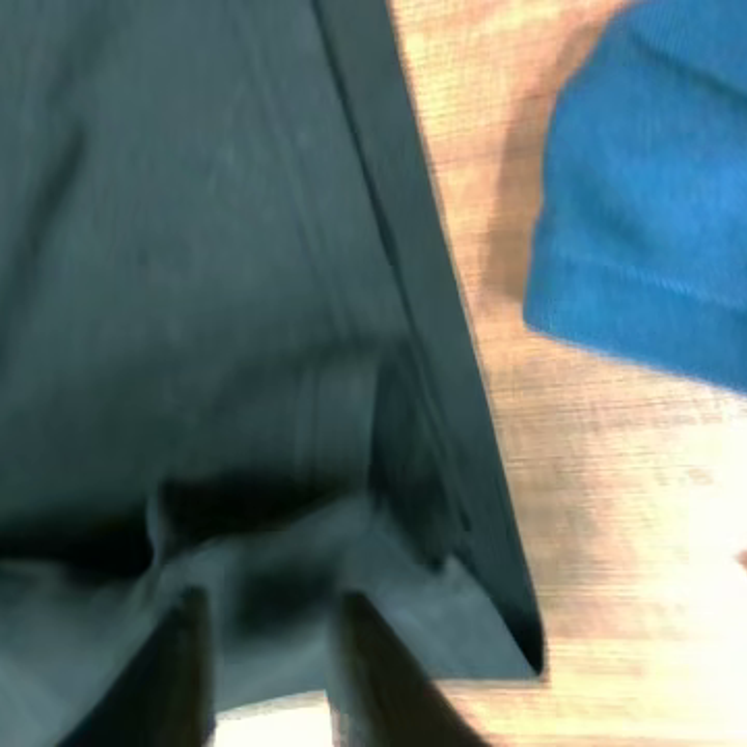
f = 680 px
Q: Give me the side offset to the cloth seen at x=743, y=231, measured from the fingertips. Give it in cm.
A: right by 9.8 cm
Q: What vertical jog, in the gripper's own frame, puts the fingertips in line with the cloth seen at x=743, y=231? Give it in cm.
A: up by 3.9 cm
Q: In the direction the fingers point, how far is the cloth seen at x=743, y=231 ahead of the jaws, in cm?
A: 7.2 cm
